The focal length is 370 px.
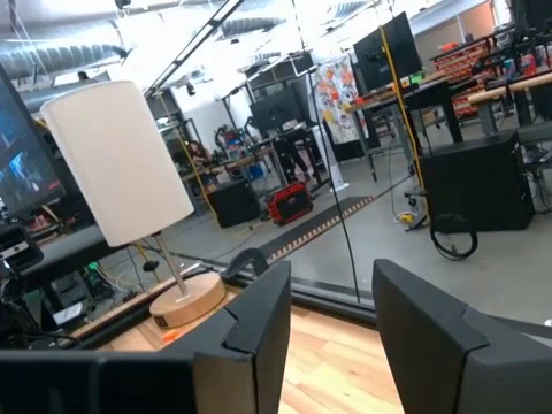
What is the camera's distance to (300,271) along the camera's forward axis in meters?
2.764

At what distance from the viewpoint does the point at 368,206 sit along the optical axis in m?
3.636

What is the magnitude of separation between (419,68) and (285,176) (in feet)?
8.609

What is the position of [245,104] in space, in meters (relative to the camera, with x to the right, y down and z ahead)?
(-0.429, -1.489, 5.445)

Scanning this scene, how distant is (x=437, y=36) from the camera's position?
15.666ft

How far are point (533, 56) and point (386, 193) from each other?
6.418ft

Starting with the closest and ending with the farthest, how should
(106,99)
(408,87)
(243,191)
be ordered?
1. (106,99)
2. (408,87)
3. (243,191)

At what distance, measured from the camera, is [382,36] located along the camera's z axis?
2.344m

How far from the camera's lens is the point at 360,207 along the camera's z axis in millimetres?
3696

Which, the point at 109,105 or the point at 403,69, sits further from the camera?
the point at 403,69

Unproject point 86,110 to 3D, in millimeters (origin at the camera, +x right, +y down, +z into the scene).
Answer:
(-284, -145, 581)

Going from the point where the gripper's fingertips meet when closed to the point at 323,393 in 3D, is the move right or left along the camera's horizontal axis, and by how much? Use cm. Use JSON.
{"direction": "right", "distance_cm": 3.0}

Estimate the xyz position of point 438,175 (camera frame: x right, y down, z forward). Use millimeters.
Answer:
(994, -192, 2206)

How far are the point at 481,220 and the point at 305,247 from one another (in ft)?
4.805

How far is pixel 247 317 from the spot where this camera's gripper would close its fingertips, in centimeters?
4.5

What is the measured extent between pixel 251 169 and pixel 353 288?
128.68 inches

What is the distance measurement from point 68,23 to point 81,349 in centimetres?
430.8

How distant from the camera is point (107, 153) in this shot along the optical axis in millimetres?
595

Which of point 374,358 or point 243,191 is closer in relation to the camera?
point 374,358

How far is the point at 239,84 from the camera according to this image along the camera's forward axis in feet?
17.331

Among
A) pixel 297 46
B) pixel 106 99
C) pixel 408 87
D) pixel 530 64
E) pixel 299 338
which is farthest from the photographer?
pixel 297 46

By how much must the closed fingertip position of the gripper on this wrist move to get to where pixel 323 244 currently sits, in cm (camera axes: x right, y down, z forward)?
(38.9, 29.6, 301.5)

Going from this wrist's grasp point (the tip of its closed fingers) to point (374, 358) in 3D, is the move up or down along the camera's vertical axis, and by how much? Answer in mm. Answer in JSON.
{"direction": "down", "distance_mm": 141}

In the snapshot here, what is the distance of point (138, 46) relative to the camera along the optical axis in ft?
15.565

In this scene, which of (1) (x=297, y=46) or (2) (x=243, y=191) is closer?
(2) (x=243, y=191)

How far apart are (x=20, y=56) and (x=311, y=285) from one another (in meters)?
3.817

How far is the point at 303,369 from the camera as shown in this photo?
0.413 meters
